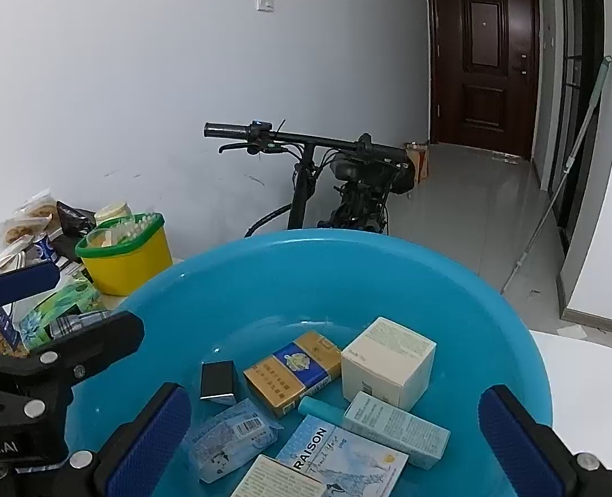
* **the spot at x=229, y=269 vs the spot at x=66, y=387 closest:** the spot at x=66, y=387
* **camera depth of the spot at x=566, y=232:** 178.5 centimetres
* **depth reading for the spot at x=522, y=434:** 6.8 centimetres
